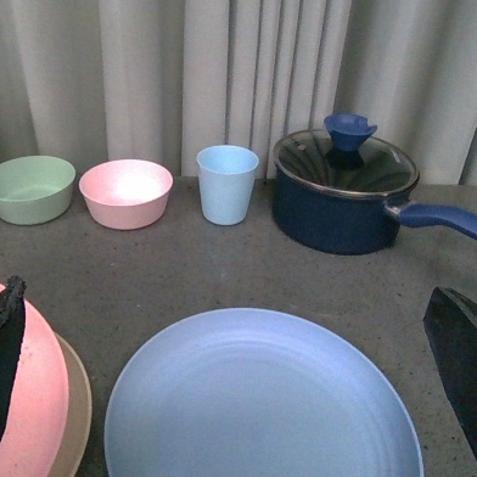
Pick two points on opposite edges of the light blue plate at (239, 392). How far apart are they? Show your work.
True size ≈ 22.0 cm
Edges: (112, 393), (396, 393)
Size in the image = 396 − 112 = 284 px
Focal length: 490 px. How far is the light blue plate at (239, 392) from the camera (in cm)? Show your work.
Distance from the camera = focal length × true size ÷ size in the image = 490 × 22.0 ÷ 284 = 38.0 cm
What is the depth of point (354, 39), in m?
0.644
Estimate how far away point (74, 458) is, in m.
0.327
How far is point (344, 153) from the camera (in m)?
0.581
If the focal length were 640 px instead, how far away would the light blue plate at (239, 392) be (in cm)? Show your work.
Distance from the camera = focal length × true size ÷ size in the image = 640 × 22.0 ÷ 284 = 49.6 cm
